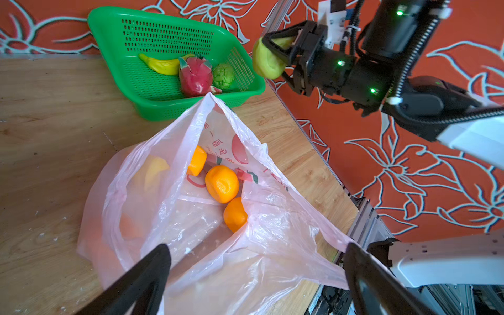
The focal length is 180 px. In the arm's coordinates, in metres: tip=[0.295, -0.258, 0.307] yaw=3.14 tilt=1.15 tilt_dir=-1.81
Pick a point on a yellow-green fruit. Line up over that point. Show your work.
Yellow-green fruit: at (262, 62)
Spot straight below the gripper: (175, 278)
Offset right in the picture ≈ 0.045 m
Offset up in the picture ≈ 0.299 m
Picture right, in the arm's axes = (cos(yaw), sin(yaw)) = (cos(3.14), sin(3.14)) = (-1.000, 0.002)
Picture up, in the arm's axes = (-sin(yaw), cos(yaw)) = (-0.002, -1.000)
Move = offset right × picture right + offset up × picture up = 0.045 × (-1.000, 0.002) + 0.299 × (-0.002, -1.000) = (-0.046, -0.299) m
Target = tip + move = (0.295, -0.258) + (-0.046, -0.299) = (0.249, -0.557) m
Distance to move = √((-0.046)² + (-0.299)²) = 0.303 m
Already lined up (within 0.02 m)? 0.303 ≥ 0.02, so no
